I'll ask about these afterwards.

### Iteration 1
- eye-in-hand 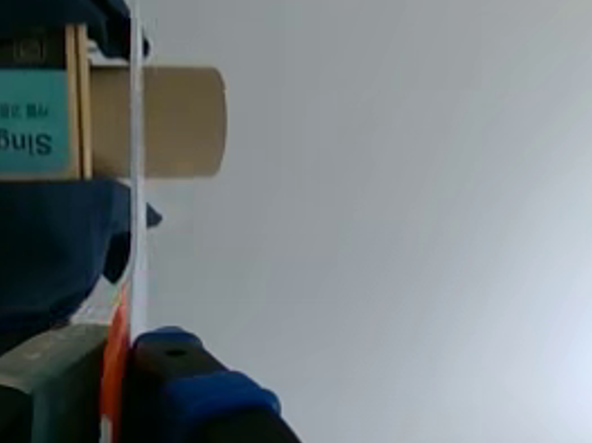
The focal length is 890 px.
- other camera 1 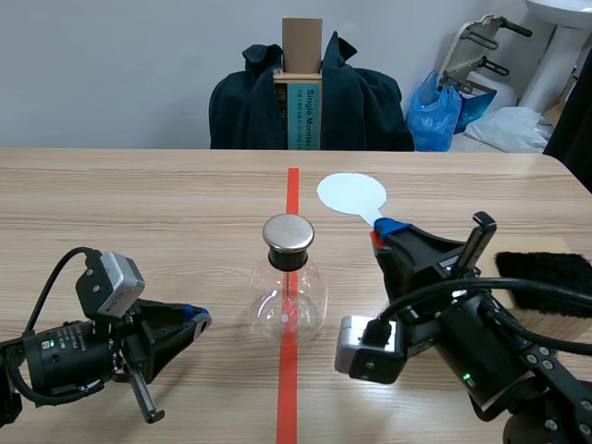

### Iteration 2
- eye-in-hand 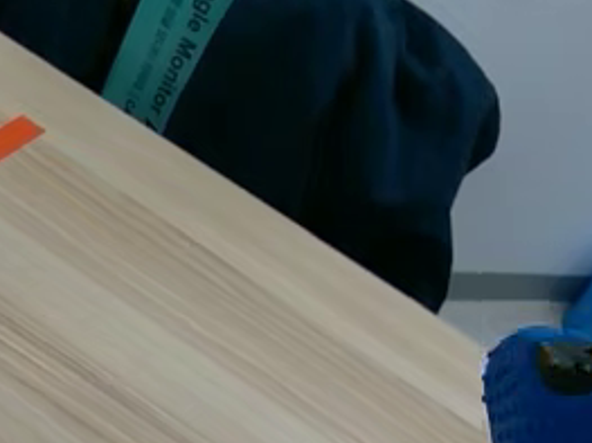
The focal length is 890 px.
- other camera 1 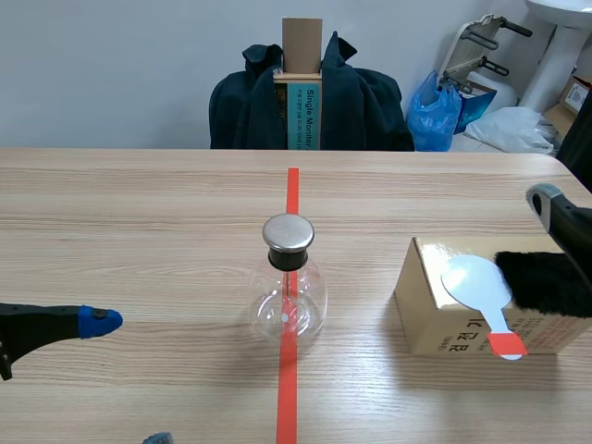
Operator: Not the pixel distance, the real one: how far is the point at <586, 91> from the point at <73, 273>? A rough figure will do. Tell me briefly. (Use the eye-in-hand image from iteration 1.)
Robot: Close to 82 centimetres.
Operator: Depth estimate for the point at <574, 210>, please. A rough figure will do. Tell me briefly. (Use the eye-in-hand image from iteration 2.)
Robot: 181 centimetres or so.
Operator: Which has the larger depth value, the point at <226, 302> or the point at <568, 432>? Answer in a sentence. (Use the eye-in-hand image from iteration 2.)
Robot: The point at <226, 302> lies farther out.
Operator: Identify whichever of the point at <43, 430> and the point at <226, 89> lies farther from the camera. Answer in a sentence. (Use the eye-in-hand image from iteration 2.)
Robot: I'd go with the point at <226, 89>.
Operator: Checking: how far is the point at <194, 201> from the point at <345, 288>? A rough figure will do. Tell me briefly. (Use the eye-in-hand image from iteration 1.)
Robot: 31 centimetres or so.
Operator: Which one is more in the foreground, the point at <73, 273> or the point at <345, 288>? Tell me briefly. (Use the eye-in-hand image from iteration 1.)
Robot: Going with the point at <73, 273>.
